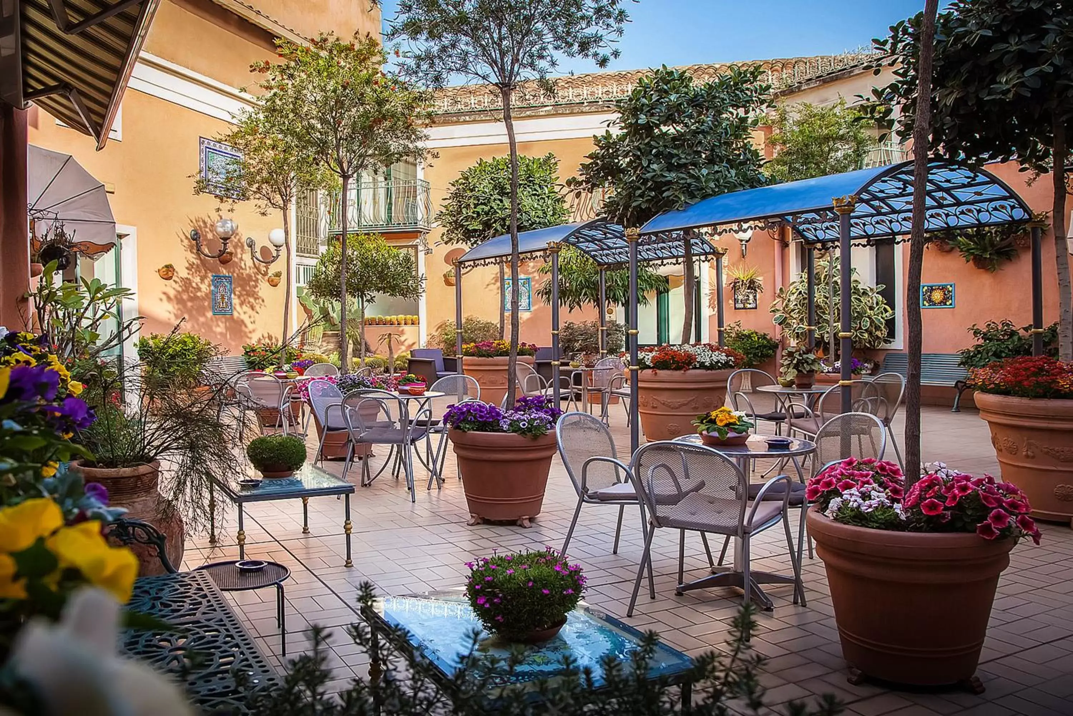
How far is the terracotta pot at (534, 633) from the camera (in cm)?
260.7
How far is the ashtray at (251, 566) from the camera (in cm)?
374.0
